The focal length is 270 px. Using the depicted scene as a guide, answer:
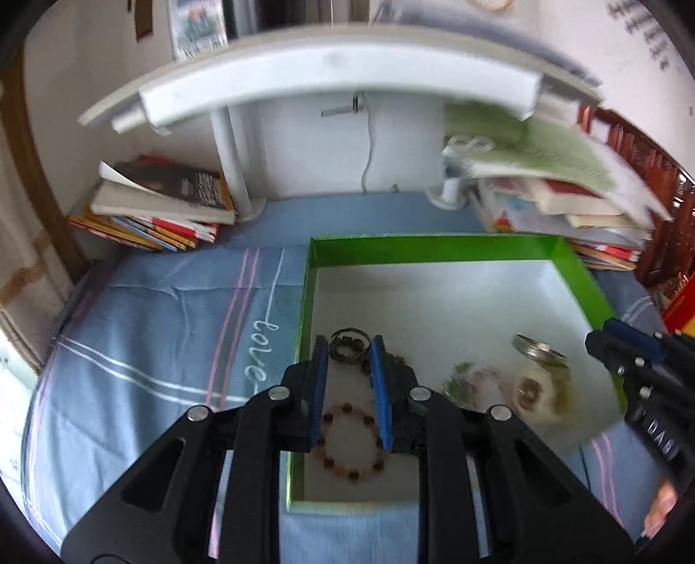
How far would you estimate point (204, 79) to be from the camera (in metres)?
0.103

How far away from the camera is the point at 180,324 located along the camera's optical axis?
0.255 metres

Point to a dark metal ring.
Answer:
(346, 345)

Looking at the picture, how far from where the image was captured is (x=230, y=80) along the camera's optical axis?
107 millimetres

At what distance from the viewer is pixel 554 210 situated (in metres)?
0.205

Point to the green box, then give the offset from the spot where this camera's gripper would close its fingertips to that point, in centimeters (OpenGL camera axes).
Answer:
[434,247], offset (8.1, 6.1, -10.7)

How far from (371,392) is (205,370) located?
15.6cm

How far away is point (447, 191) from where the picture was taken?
40.1cm

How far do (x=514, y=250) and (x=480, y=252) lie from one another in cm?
4.2

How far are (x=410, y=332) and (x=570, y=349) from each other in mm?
183

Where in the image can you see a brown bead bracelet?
(352, 442)

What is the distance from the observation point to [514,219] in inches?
9.51

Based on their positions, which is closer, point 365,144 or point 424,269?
point 424,269

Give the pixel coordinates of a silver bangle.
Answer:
(538, 349)

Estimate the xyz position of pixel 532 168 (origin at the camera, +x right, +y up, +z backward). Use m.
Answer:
(0.154, 0.089, -0.171)

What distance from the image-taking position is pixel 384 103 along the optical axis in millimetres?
357

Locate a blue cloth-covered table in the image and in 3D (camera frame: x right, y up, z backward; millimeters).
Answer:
(173, 347), at (-185, -77, -234)

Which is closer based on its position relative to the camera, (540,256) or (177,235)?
(540,256)

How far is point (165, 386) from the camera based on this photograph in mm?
203

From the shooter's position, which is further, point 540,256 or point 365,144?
point 365,144

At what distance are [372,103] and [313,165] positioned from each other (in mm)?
149

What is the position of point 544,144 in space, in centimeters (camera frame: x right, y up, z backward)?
(20.5, 13.6, -19.6)
